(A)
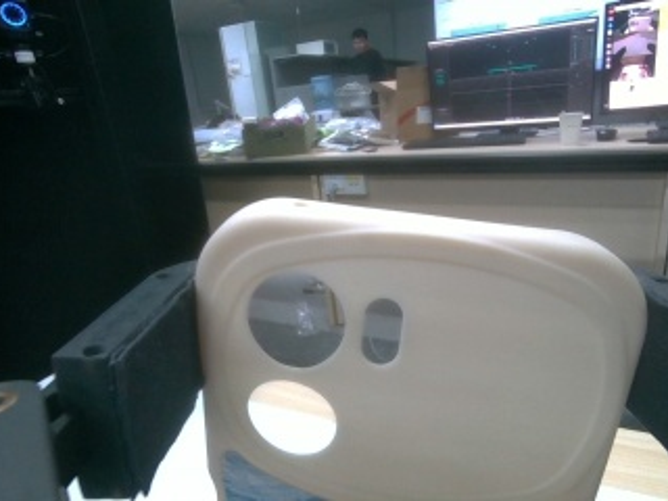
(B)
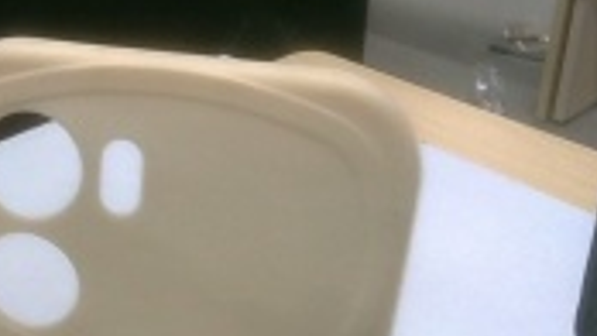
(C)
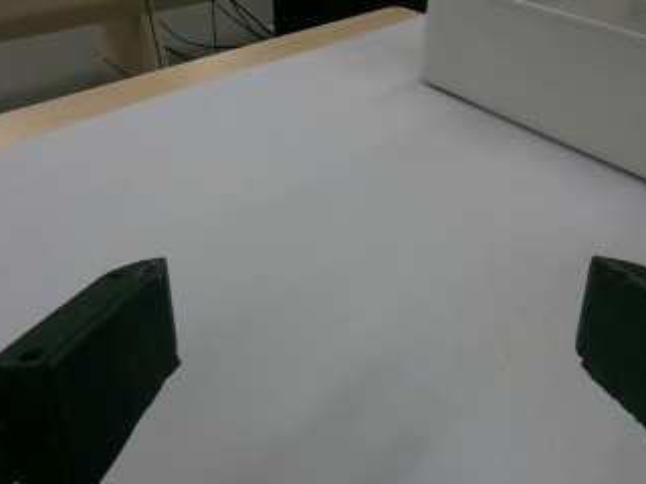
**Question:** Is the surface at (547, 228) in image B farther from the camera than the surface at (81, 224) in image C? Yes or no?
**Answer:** yes

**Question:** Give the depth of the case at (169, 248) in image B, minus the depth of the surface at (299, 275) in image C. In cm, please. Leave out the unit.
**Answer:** -13.4

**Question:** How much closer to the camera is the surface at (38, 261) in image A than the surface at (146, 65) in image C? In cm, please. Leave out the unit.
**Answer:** 36.0

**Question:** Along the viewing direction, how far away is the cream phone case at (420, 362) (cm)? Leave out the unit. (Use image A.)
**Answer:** 8.2

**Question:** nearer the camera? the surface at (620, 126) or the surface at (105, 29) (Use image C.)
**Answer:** surface at (620, 126)

